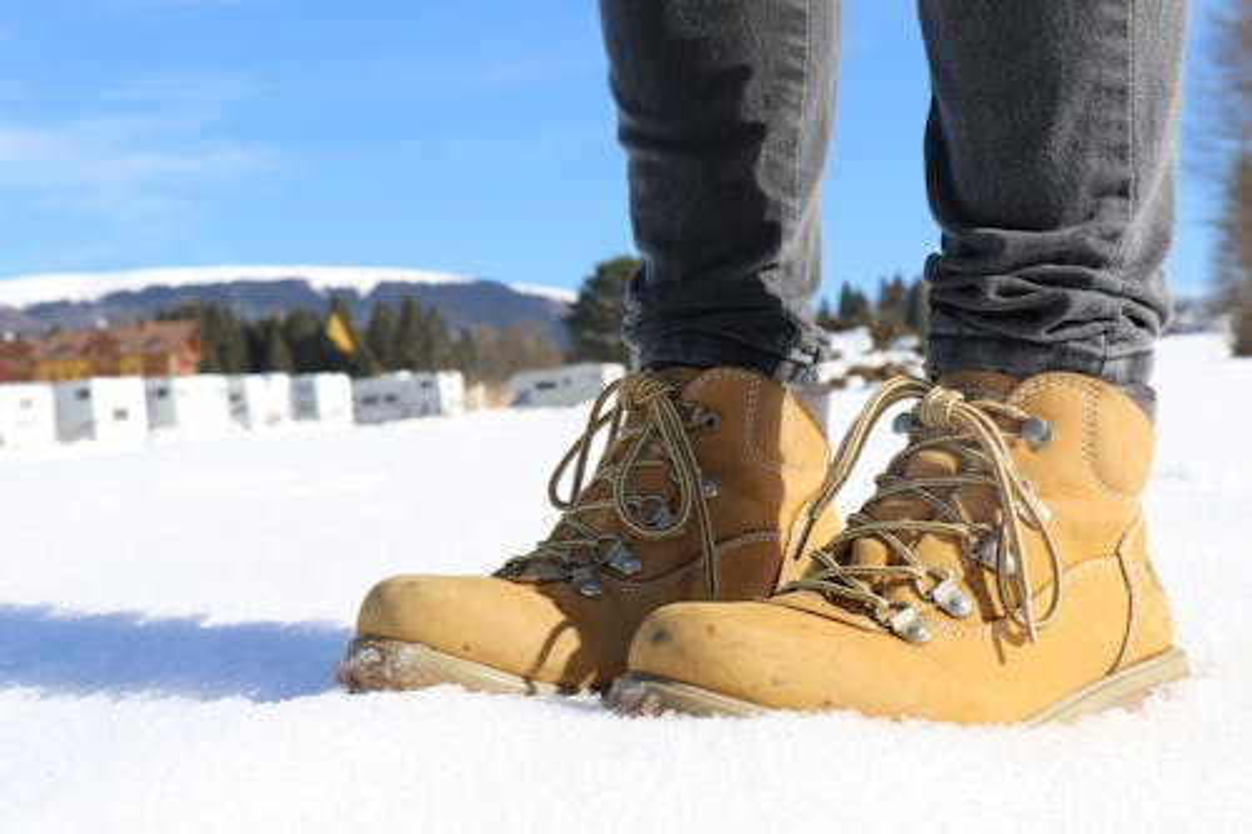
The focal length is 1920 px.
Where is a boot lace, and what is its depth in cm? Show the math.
Position in the image: (947, 519)
Opposite edges: (890, 629), (985, 399)
Size in pixels = √((985 − 890)² + (629 − 399)²) = 249 px
Actual size ≈ 12.2 cm
Depth = focal length × actual size ÷ size in pixels = 1920 × 12.2 ÷ 249 = 94.1 cm
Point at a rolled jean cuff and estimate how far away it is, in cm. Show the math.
Position in the image: (1032, 359)
Opposite edges: (927, 351), (1150, 369)
Size in pixels = √((1150 − 927)² + (369 − 351)²) = 224 px
Actual size ≈ 11.4 cm
Depth = focal length × actual size ÷ size in pixels = 1920 × 11.4 ÷ 224 = 97.7 cm
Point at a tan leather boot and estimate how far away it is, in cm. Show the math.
Position in the image: (952, 574)
Opposite edges: (622, 705), (1143, 484)
Size in pixels = √((1143 − 622)² + (705 − 484)²) = 566 px
Actual size ≈ 27.6 cm
Depth = focal length × actual size ÷ size in pixels = 1920 × 27.6 ÷ 566 = 93.6 cm
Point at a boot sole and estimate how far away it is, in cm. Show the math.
Position in the image: (1067, 710)
Opposite edges: (607, 700), (1183, 674)
Size in pixels = √((1183 − 607)² + (700 − 674)²) = 577 px
Actual size ≈ 26.8 cm
Depth = focal length × actual size ÷ size in pixels = 1920 × 26.8 ÷ 577 = 89.2 cm
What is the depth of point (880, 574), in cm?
92.5
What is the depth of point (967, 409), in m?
0.95
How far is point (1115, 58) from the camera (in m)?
0.94
